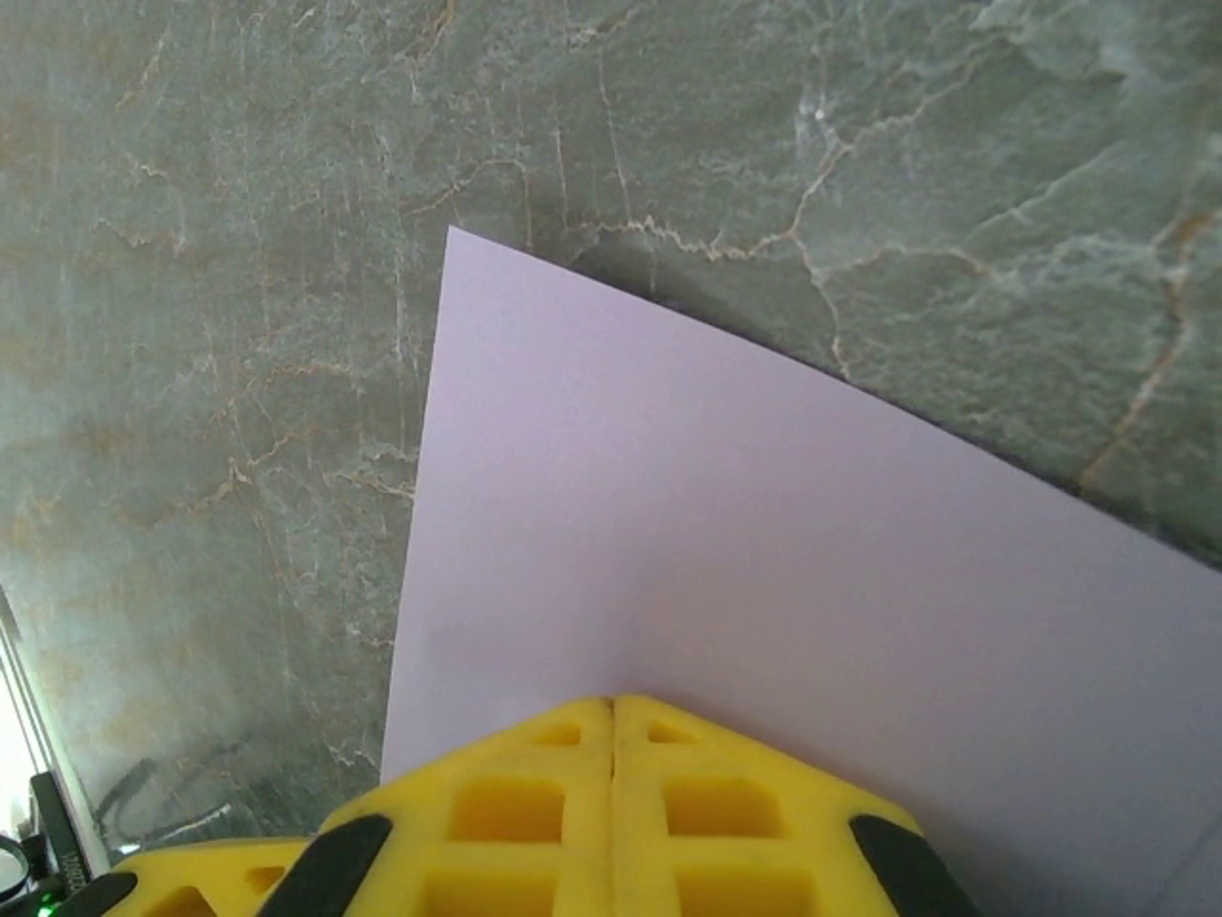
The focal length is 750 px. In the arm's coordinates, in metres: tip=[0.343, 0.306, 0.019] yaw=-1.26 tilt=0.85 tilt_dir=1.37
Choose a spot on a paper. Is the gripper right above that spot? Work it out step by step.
Paper: pixel (663, 511)
Spot straight below the gripper: (636, 726)
Offset right in the picture ≈ 0.005 m
Offset up in the picture ≈ 0.029 m
Picture right, in the arm's axes = (cos(yaw), sin(yaw)) = (cos(-1.26), sin(-1.26)) = (0.306, -0.952)
Picture up, in the arm's axes = (-sin(yaw), cos(yaw)) = (0.952, 0.306)
Move = offset right × picture right + offset up × picture up = 0.005 × (0.306, -0.952) + 0.029 × (0.952, 0.306) = (0.029, 0.004) m
Goal = tip + move = (0.343, 0.306) + (0.029, 0.004) = (0.372, 0.310) m
Distance to move = √(0.029² + 0.004²) = 0.029 m
Lined up (within 0.02 m)? 0.029 ≥ 0.02, so no
